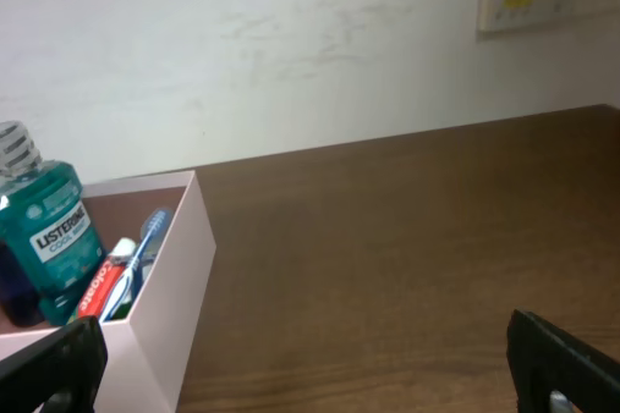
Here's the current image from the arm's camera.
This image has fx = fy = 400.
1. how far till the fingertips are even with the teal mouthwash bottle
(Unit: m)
0.194 m from the fingertips.
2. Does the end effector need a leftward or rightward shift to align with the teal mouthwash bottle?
Going by the photo, left.
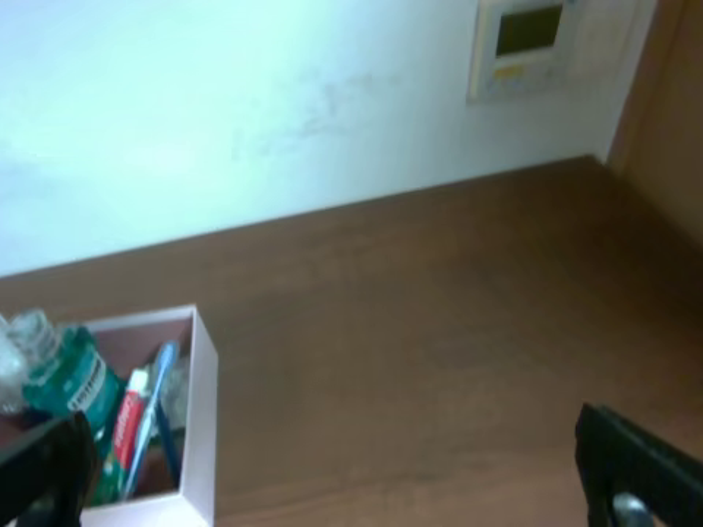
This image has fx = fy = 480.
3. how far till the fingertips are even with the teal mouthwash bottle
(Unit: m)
0.259 m from the fingertips.
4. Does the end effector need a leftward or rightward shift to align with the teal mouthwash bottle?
Going by the photo, left.
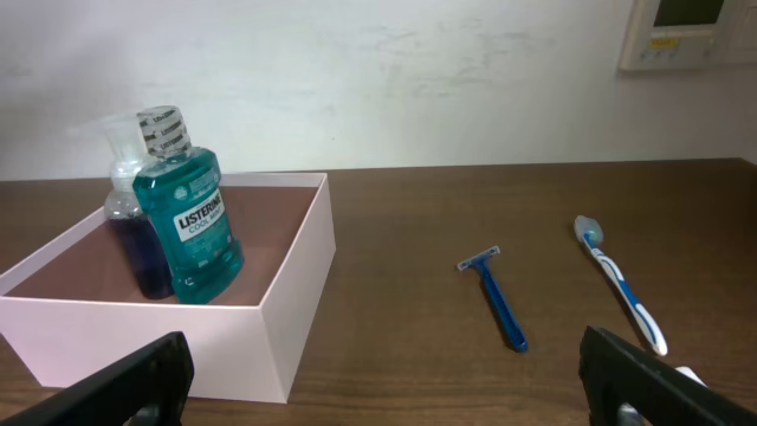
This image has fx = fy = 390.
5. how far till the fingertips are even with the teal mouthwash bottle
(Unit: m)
0.208 m from the fingertips.
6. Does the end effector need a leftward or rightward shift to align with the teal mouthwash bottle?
Going by the photo, left.
